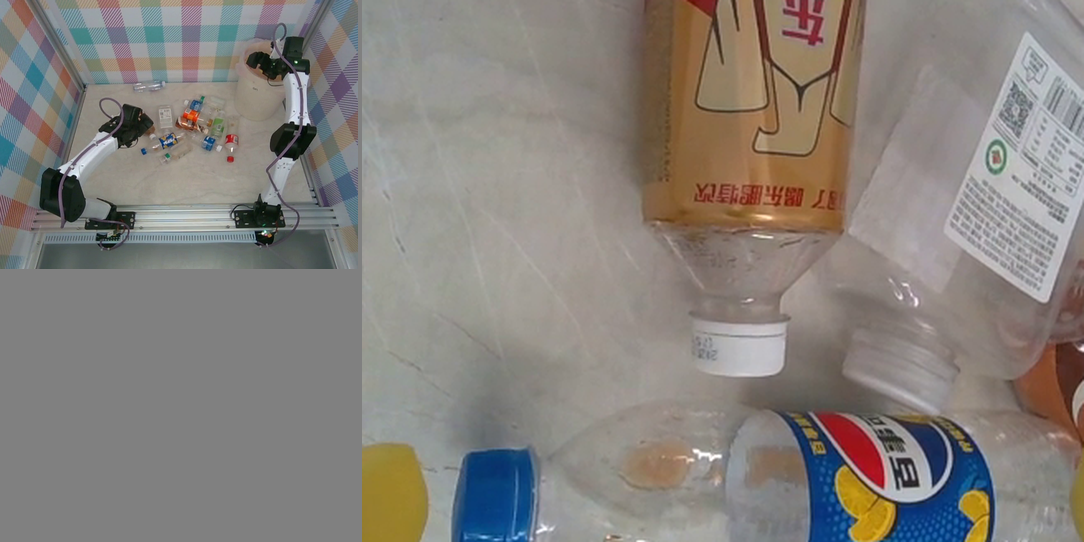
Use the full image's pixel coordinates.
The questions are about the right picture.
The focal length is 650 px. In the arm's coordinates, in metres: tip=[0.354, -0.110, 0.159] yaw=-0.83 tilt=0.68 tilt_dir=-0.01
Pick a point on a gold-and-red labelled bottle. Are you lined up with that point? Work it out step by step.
Gold-and-red labelled bottle: pixel (752, 50)
Going straight down, the gripper lands at: (543, 347)
Offset right in the picture ≈ 0.041 m
Offset up in the picture ≈ 0.087 m
Picture right, in the arm's axes = (cos(yaw), sin(yaw)) = (cos(-0.83), sin(-0.83)) = (0.675, -0.738)
Picture up, in the arm's axes = (-sin(yaw), cos(yaw)) = (0.738, 0.675)
Move = offset right × picture right + offset up × picture up = 0.041 × (0.675, -0.738) + 0.087 × (0.738, 0.675) = (0.092, 0.028) m
New position = tip + move = (0.354, -0.110) + (0.092, 0.028) = (0.446, -0.082) m
Distance to move = √(0.092² + 0.028²) = 0.096 m
Lined up (within 0.02 m)? 0.096 ≥ 0.02, so no
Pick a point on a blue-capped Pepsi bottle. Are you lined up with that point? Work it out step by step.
Blue-capped Pepsi bottle: pixel (884, 496)
Going straight down, the gripper lands at: (543, 347)
Offset right in the picture ≈ 0.092 m
Offset up in the picture ≈ -0.046 m
Picture right, in the arm's axes = (cos(yaw), sin(yaw)) = (cos(-0.83), sin(-0.83)) = (0.675, -0.738)
Picture up, in the arm's axes = (-sin(yaw), cos(yaw)) = (0.738, 0.675)
Move = offset right × picture right + offset up × picture up = 0.092 × (0.675, -0.738) + (-0.046) × (0.738, 0.675) = (0.028, -0.099) m
New position = tip + move = (0.354, -0.110) + (0.028, -0.099) = (0.382, -0.209) m
Distance to move = √(0.028² + (-0.099)²) = 0.103 m
Lined up (within 0.02 m)? 0.103 ≥ 0.02, so no
